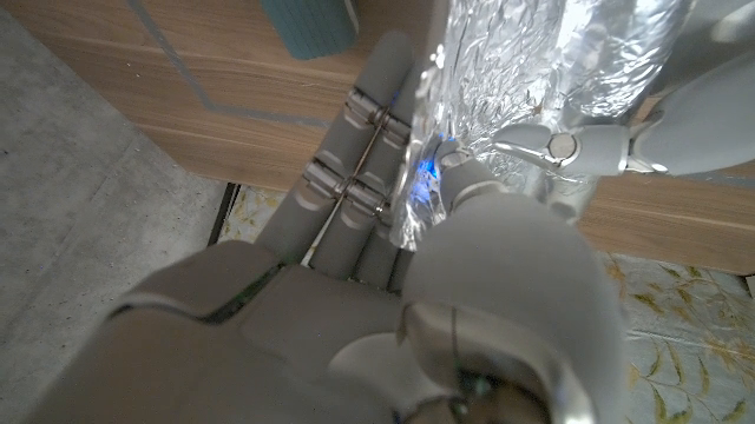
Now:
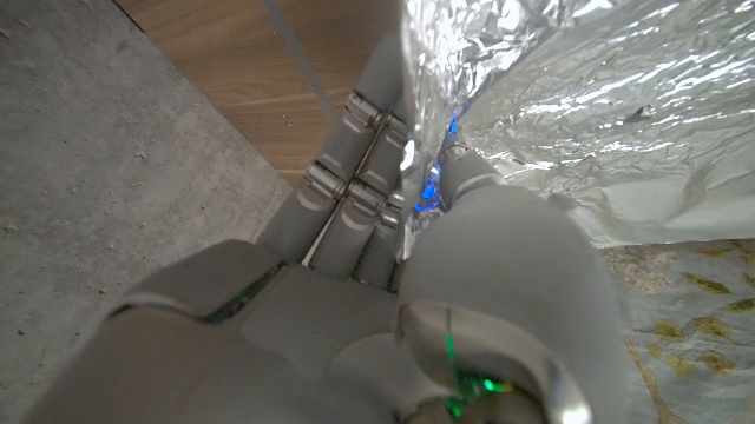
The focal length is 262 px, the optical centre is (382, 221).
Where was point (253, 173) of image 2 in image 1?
[94, 122]
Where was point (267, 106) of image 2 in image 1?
[104, 48]
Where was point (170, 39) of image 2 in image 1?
out of view
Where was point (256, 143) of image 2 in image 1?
[98, 86]
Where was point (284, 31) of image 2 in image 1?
out of view
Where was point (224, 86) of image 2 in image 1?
[36, 9]
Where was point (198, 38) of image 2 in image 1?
out of view
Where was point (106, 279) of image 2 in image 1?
out of view
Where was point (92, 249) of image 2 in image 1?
out of view
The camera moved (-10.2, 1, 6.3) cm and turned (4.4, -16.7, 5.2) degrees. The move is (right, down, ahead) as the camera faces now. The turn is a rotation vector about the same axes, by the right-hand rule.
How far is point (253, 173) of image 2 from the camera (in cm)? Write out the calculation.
In image 1: (94, 122)
Lens distortion: small
With the camera's turn undone = (94, 122) rotated by (-4.4, 16.7, -5.2) degrees = (223, 180)
Disparity in x = 223 - 253 = -30 px
Pixels from centre = 223 - 382 = -159 px
Depth = (focal length * move right - pixels from centre * move ahead) / disparity = (262 * (-10.2) - (-159) * 6.3) / (-30) = (-2672.4 - (-1001.7)) / (-30) = -1670.7 / (-30) = 55.7 cm
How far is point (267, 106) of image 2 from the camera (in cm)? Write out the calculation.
In image 1: (104, 48)
Lens distortion: small, but non-square pixels can throw off triangulation
Depth ≈ 43.5 cm
